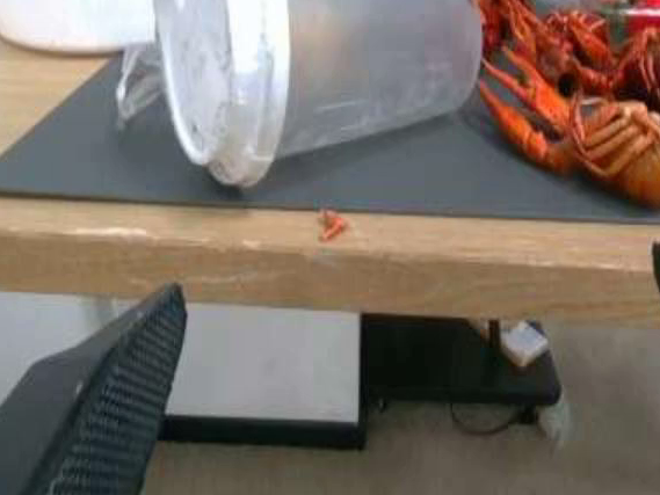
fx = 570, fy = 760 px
quick q: the spot at pixel (345, 285) under 18 in from the cam?
A) Yes
B) No
-> A
The spot at pixel (318, 122) — depth?
A) 4.5 in
B) 9.5 in
-> B
How far is the spot at pixel (587, 221) from where the picture was taken?
A) 9.2 in
B) 6.4 in
-> A
